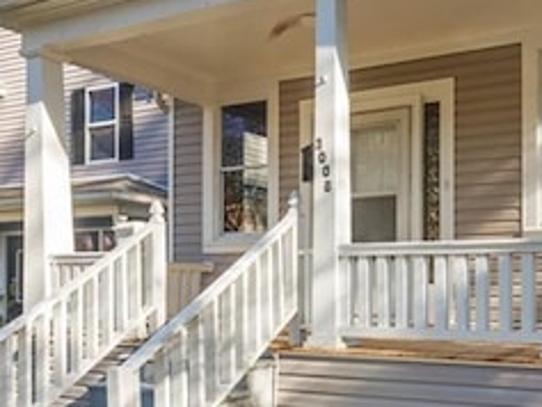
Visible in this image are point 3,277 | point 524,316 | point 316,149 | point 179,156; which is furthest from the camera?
point 3,277

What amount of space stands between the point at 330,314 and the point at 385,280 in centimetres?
46

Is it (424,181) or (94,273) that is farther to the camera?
(424,181)

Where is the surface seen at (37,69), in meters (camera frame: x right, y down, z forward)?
(-1.93, -1.14, 7.23)

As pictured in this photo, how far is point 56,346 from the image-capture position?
559 centimetres

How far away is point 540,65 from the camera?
6239 millimetres

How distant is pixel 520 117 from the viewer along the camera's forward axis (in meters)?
6.39

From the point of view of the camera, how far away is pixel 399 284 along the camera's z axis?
494 cm

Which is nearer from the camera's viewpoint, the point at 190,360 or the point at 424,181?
the point at 190,360

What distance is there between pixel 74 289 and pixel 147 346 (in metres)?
1.47

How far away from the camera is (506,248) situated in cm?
448

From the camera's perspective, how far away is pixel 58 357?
558 cm

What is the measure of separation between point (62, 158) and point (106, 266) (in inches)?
60.4

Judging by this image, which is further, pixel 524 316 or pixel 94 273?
pixel 94 273

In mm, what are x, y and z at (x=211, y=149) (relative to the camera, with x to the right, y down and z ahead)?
(-588, -570, 8605)

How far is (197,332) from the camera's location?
475 cm

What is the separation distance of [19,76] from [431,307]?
1405cm

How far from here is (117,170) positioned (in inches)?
592

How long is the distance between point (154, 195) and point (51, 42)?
21.4ft

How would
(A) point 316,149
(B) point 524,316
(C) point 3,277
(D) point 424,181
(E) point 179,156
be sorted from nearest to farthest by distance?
(B) point 524,316 < (A) point 316,149 < (D) point 424,181 < (E) point 179,156 < (C) point 3,277

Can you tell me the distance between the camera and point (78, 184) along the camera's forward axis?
46.5 feet

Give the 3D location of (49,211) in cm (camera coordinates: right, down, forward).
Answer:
(-182, 8, 705)

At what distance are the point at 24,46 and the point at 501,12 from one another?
13.6 ft
